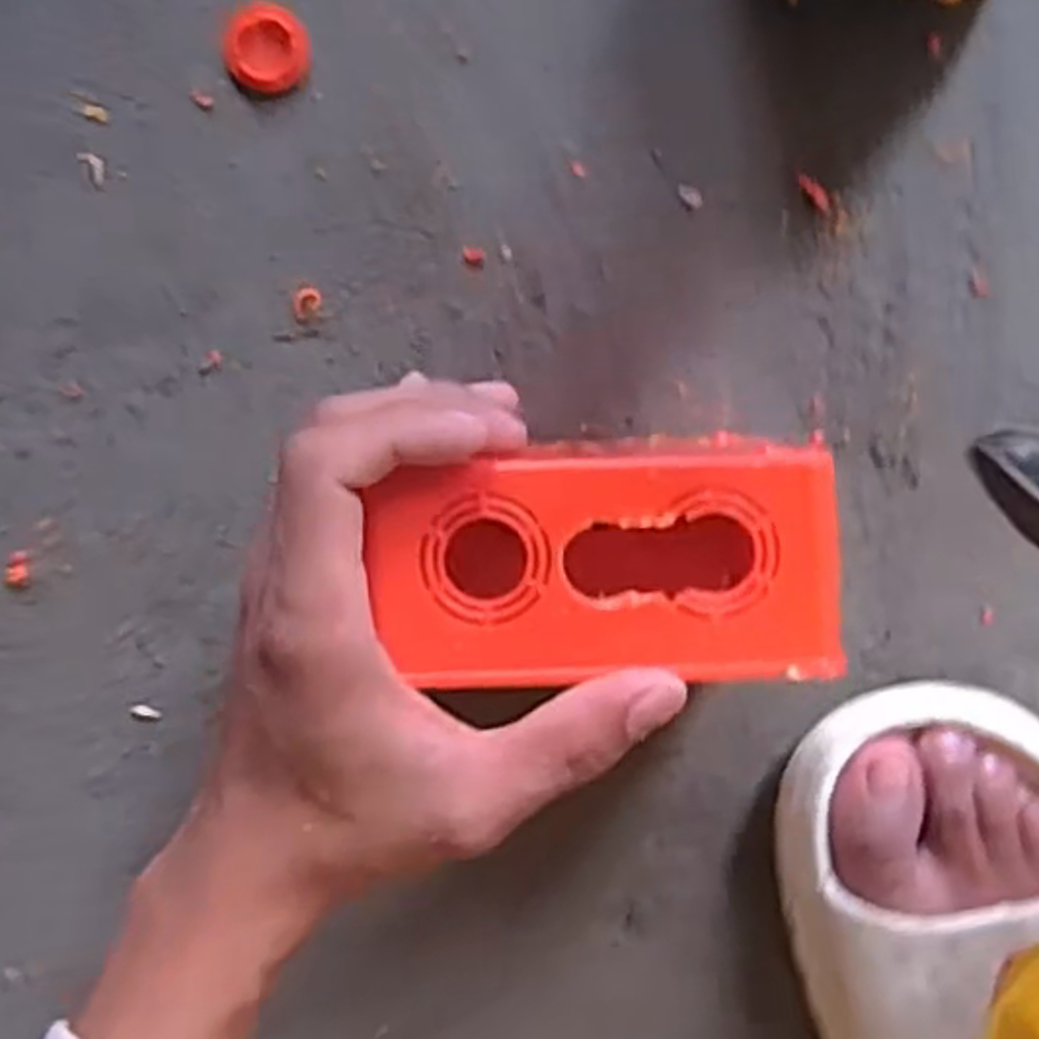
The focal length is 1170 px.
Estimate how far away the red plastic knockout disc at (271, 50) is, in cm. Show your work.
Edges: (265, 1), (265, 99)
Real span ≈ 3.2 cm
Span in pixels = 99 - 1 = 98 px
Distance = focal length * real span / span in pixels = 1170 * 3.2 / 98 = 38.2 cm
